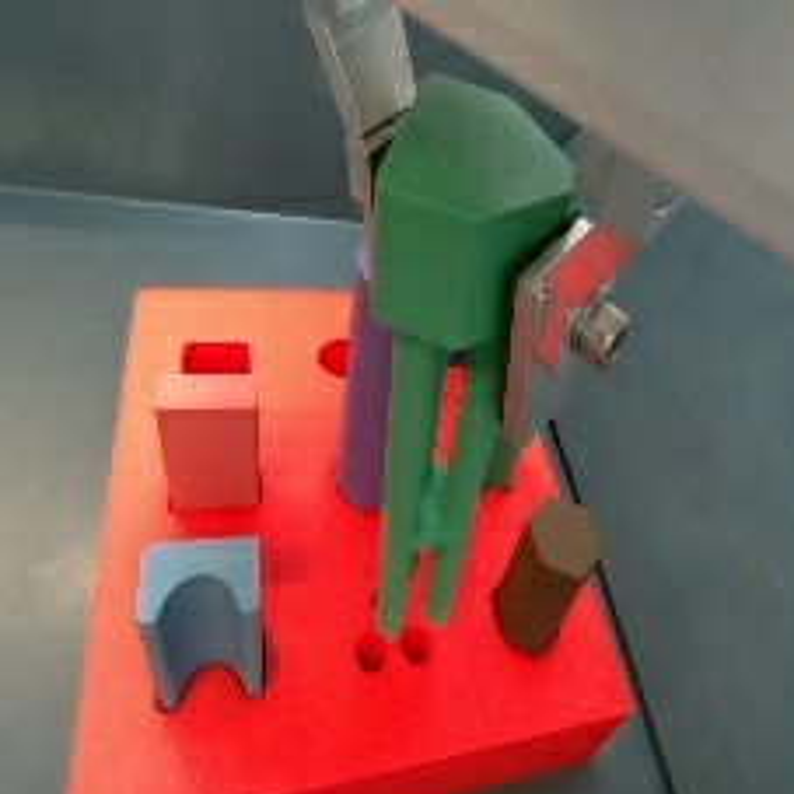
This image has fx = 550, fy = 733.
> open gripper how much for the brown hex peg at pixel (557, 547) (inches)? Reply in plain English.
The real-world width of the brown hex peg at pixel (557, 547) is close to 1.2 inches.
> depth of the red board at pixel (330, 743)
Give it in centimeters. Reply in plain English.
The depth of the red board at pixel (330, 743) is 21.5 centimeters.
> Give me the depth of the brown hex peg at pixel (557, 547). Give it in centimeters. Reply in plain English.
Along the camera's viewing axis, the brown hex peg at pixel (557, 547) is 22.5 centimeters out.
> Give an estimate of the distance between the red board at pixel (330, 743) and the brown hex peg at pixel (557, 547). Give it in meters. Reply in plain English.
From the red board at pixel (330, 743) to the brown hex peg at pixel (557, 547) it is 0.109 meters.
